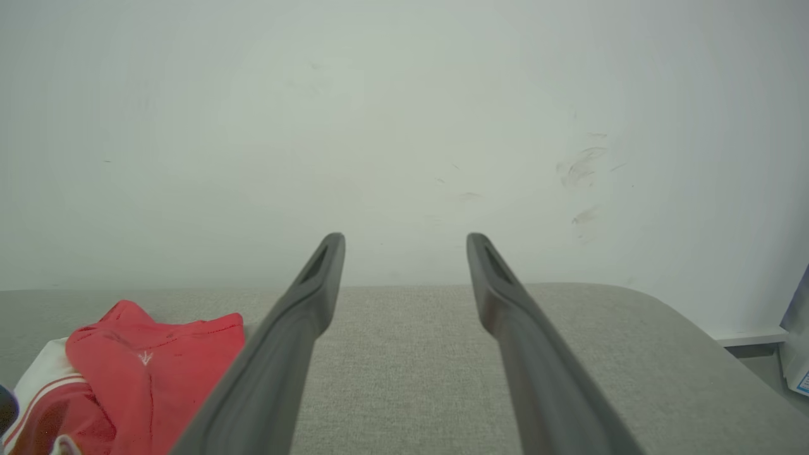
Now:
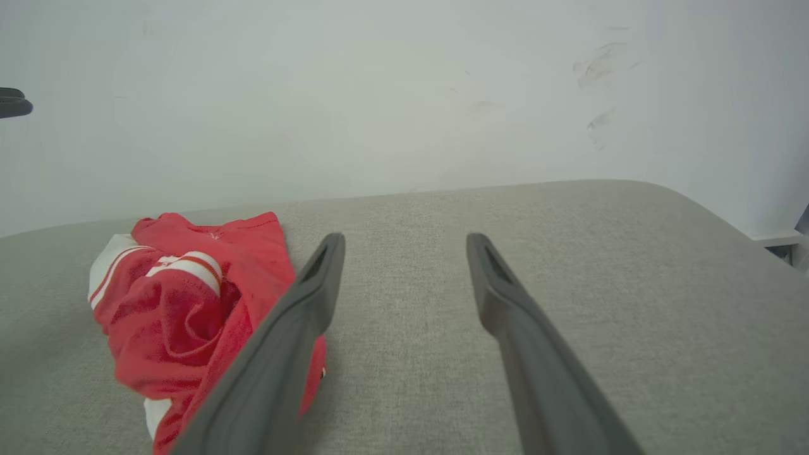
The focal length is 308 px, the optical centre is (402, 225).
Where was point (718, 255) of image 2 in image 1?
[716, 398]
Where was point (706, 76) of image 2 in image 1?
[684, 181]
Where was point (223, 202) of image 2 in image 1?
[194, 273]
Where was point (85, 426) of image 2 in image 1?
out of view
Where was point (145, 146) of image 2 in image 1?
[119, 210]
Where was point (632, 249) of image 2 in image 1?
[626, 388]
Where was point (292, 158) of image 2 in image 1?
[272, 234]
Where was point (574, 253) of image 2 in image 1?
hidden
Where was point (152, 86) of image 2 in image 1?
[137, 154]
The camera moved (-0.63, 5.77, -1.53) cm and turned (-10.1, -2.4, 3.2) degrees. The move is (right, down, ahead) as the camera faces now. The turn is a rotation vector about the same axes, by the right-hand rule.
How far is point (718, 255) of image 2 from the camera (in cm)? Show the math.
In image 1: (716, 398)
Lens distortion: too large to triangulate
Estimated depth ≈ 25.7 cm
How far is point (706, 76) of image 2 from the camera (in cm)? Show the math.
In image 1: (684, 181)
Lens distortion: too large to triangulate
Estimated depth ≈ 49.4 cm
